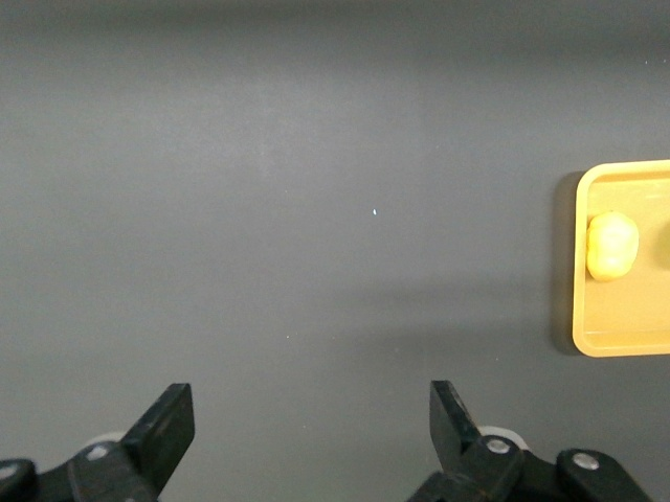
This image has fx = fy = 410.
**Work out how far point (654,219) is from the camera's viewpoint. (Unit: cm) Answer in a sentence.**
Measured from the camera, point (654,219) is 55.2 cm away.

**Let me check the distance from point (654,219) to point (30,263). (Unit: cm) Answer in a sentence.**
The distance separating point (654,219) and point (30,263) is roughly 88.9 cm.

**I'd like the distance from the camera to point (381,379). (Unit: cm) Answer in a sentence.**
Point (381,379) lies at roughly 60.5 cm from the camera.

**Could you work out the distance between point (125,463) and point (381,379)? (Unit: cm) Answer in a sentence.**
distance from point (125,463) to point (381,379) is roughly 53.6 cm

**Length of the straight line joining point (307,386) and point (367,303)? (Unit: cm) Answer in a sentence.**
The distance from point (307,386) to point (367,303) is 15.8 cm.

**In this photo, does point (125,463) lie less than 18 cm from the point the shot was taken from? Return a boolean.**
true

